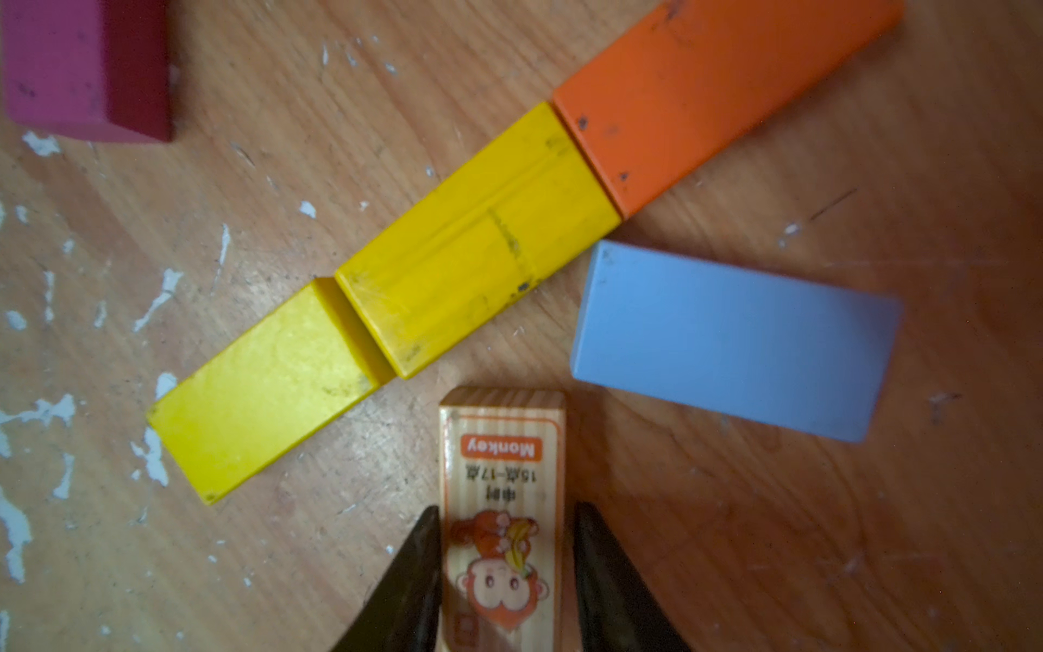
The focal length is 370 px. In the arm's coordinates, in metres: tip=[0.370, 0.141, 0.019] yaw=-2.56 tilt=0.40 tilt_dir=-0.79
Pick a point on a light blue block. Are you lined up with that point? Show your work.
Light blue block: pixel (740, 343)
Where the gripper would land: (512, 526)
Gap right in the picture ≈ 0.047 m
Gap up in the picture ≈ 0.047 m
Picture right, in the arm's axes = (cos(yaw), sin(yaw)) = (cos(-2.56), sin(-2.56)) = (-0.836, -0.549)
Picture up, in the arm's axes = (-sin(yaw), cos(yaw)) = (0.549, -0.836)
Move = gap right * picture right + gap up * picture up = 0.047 * (-0.836, -0.549) + 0.047 * (0.549, -0.836) = (-0.013, -0.065) m
New position = tip + move = (0.370, 0.141) + (-0.013, -0.065) = (0.357, 0.076) m
Length of the move = sqrt((-0.013)^2 + (-0.065)^2) = 0.066 m
Lined up (within 0.02 m)? 0.066 >= 0.02, so no
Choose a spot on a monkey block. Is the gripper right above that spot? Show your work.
Monkey block: pixel (501, 426)
Where the gripper would land: (512, 526)
Gap right in the picture ≈ -0.002 m
Gap up in the picture ≈ 0.029 m
Picture right, in the arm's axes = (cos(yaw), sin(yaw)) = (cos(-2.56), sin(-2.56)) = (-0.836, -0.549)
Picture up, in the arm's axes = (-sin(yaw), cos(yaw)) = (0.549, -0.836)
Move = gap right * picture right + gap up * picture up = -0.002 * (-0.836, -0.549) + 0.029 * (0.549, -0.836) = (0.018, -0.023) m
New position = tip + move = (0.370, 0.141) + (0.018, -0.023) = (0.388, 0.118) m
Length of the move = sqrt(0.018^2 + (-0.023)^2) = 0.029 m
Lined up (within 0.02 m)? 0.029 >= 0.02, so no
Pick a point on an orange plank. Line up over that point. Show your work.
Orange plank: pixel (708, 66)
Where the gripper would land: (512, 526)
Gap right in the picture ≈ 0.038 m
Gap up in the picture ≈ 0.097 m
Picture right, in the arm's axes = (cos(yaw), sin(yaw)) = (cos(-2.56), sin(-2.56)) = (-0.836, -0.549)
Picture up, in the arm's axes = (-sin(yaw), cos(yaw)) = (0.549, -0.836)
Move = gap right * picture right + gap up * picture up = 0.038 * (-0.836, -0.549) + 0.097 * (0.549, -0.836) = (0.021, -0.102) m
New position = tip + move = (0.370, 0.141) + (0.021, -0.102) = (0.391, 0.039) m
Length of the move = sqrt(0.021^2 + (-0.102)^2) = 0.104 m
Lined up before the move (within 0.02 m)? 0.104 >= 0.02, so no
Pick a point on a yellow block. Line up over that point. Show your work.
Yellow block: pixel (523, 209)
Where the gripper would land: (512, 526)
Gap right in the picture ≈ 0.001 m
Gap up in the picture ≈ 0.073 m
Picture right, in the arm's axes = (cos(yaw), sin(yaw)) = (cos(-2.56), sin(-2.56)) = (-0.836, -0.549)
Picture up, in the arm's axes = (-sin(yaw), cos(yaw)) = (0.549, -0.836)
Move = gap right * picture right + gap up * picture up = 0.001 * (-0.836, -0.549) + 0.073 * (0.549, -0.836) = (0.039, -0.062) m
New position = tip + move = (0.370, 0.141) + (0.039, -0.062) = (0.409, 0.079) m
Length of the move = sqrt(0.039^2 + (-0.062)^2) = 0.073 m
Lined up before the move (within 0.02 m)? 0.073 >= 0.02, so no
